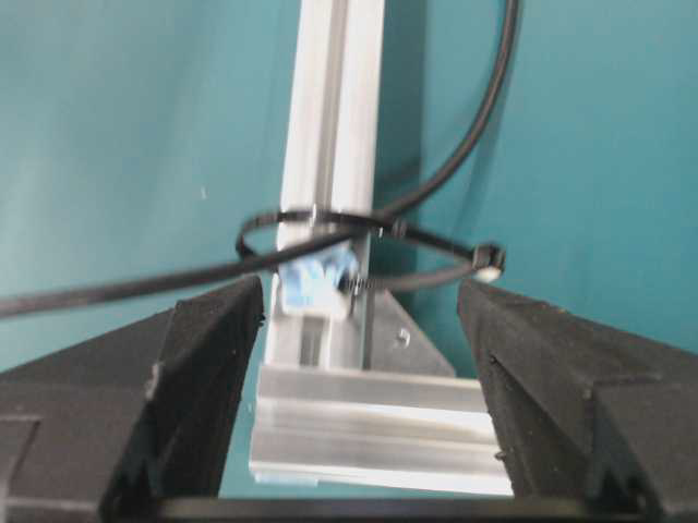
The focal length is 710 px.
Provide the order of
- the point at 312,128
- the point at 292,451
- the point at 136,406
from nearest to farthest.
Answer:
the point at 136,406, the point at 292,451, the point at 312,128

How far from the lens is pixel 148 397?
0.08 meters

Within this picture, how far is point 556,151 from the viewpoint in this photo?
27.0cm

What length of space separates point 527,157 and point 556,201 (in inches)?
0.81

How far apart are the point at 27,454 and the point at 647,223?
24.2 centimetres

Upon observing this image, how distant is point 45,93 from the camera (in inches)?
10.61

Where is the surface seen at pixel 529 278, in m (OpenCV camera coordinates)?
(0.065, 0.002, 0.251)

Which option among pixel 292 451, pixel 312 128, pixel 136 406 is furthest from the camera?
pixel 312 128

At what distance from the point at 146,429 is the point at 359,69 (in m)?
0.20

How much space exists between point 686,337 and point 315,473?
0.14m

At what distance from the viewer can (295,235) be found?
0.22 m

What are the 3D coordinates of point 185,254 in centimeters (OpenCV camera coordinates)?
(-5.6, -0.6, 24.8)

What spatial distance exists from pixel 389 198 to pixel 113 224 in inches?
3.90

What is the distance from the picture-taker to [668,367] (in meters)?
0.09

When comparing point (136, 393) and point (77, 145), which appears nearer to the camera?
point (136, 393)

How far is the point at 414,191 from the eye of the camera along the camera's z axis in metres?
0.26

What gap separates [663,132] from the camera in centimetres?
27.6

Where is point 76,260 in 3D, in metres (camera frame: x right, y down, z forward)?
(-0.093, -0.004, 0.246)

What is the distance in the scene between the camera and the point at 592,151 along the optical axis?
0.890 feet

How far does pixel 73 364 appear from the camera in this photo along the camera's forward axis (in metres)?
0.09

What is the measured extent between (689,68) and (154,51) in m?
0.21

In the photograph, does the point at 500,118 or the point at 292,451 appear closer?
the point at 292,451
